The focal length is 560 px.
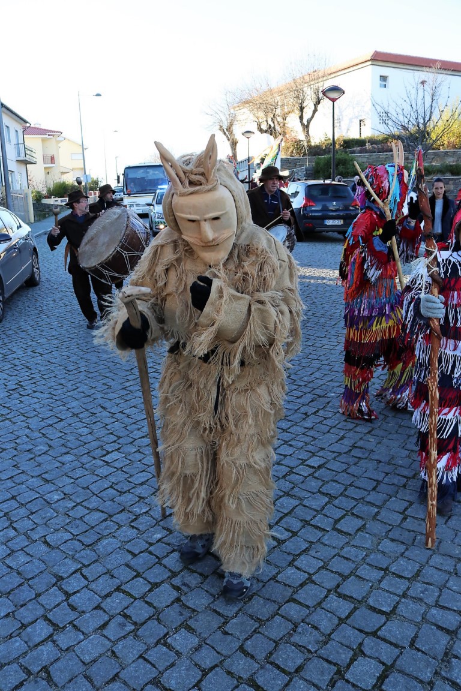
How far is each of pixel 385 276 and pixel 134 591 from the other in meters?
2.85

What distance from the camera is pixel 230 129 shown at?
38031mm

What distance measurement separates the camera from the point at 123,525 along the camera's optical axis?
3277 millimetres

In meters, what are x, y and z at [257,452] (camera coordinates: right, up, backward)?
(0.12, -0.50, -2.60)

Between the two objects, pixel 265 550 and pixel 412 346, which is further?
pixel 412 346

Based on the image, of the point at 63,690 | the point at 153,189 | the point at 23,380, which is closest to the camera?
the point at 63,690

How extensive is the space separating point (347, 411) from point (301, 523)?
1.54m

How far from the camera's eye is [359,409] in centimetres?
454

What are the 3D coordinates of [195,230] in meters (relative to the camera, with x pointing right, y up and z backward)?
(-0.15, 0.49, -2.37)

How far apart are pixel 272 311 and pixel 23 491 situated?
2325mm

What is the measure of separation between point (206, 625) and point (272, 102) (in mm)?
39177

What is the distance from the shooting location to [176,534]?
3.20 meters

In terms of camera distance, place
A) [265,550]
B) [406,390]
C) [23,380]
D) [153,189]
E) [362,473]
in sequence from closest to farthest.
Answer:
[265,550] → [362,473] → [406,390] → [23,380] → [153,189]

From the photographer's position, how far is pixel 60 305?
361 inches

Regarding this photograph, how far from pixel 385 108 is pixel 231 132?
10.2m

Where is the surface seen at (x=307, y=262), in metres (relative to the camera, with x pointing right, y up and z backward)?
(1.64, 1.77, -11.83)

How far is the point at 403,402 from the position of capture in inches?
184

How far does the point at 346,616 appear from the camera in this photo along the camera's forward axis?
99.9 inches

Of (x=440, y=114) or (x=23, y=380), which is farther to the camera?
(x=440, y=114)

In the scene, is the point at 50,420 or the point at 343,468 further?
the point at 50,420

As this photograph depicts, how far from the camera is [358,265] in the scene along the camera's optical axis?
423cm

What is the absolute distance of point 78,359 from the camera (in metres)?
6.41

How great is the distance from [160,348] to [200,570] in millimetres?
1173
